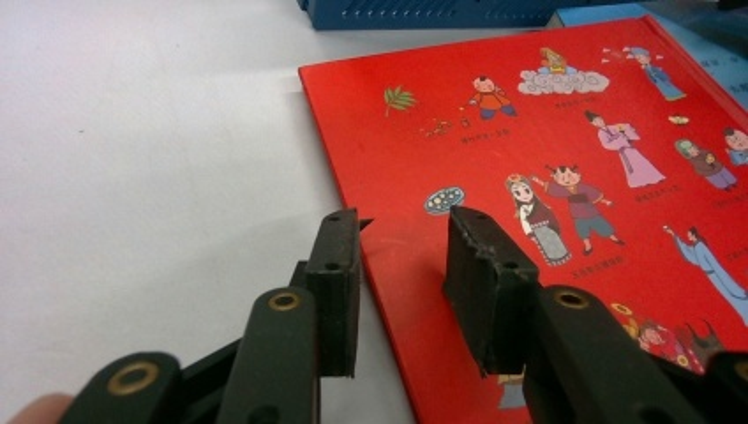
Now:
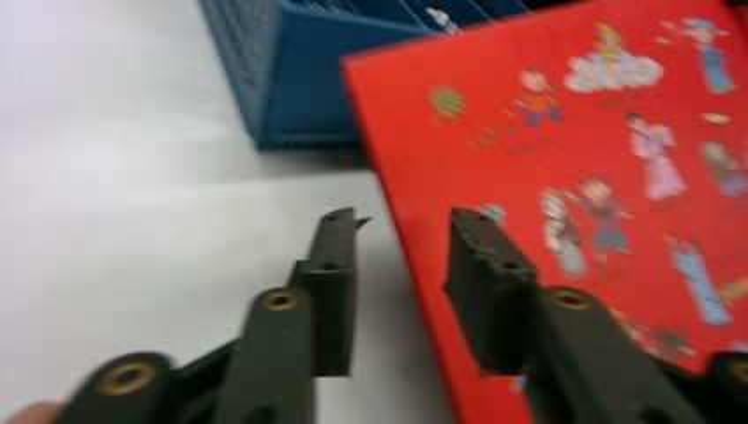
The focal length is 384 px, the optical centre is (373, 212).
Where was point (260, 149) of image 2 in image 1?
[319, 27]
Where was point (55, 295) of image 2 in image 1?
[68, 207]
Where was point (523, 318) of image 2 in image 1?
on the gripper
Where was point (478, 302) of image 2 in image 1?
on the gripper
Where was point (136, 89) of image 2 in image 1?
out of view
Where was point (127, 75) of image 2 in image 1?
out of view
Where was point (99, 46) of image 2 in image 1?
out of view
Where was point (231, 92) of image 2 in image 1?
out of view
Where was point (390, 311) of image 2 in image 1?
hidden
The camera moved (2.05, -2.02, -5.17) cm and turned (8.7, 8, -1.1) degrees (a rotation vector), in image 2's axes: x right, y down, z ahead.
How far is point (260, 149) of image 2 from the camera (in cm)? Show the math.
In image 1: (319, 27)
Lens distortion: small
Without the rotation = (319, 27) rotated by (-8.7, -8, 1.1) degrees = (271, 89)
Parallax in y = 89 − 149 = -60 px
Pixels from centre = 89 − 212 = -123 px
Depth = (focal length × move down − pixels from centre × move ahead) / parallax = (384 × (-2.02) − (-123) × (-5.17)) / (-60) = (-775.68 − 635.91) / (-60) = -1411.59 / (-60) = 23.5 cm
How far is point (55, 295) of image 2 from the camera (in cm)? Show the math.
In image 1: (68, 207)
Lens distortion: small
Without the rotation = (68, 207) rotated by (-8.7, -8, 1.1) degrees = (-35, 262)
Parallax in x = -35 − 55 = -90 px
Pixels from centre = -35 − 373 = -408 px
Depth = (focal length × move right − pixels from centre × move ahead) / parallax = (384 × 2.05 − (-408) × (-5.17)) / (-90) = (787.2 − 2109.36) / (-90) = -1322.16 / (-90) = 14.7 cm
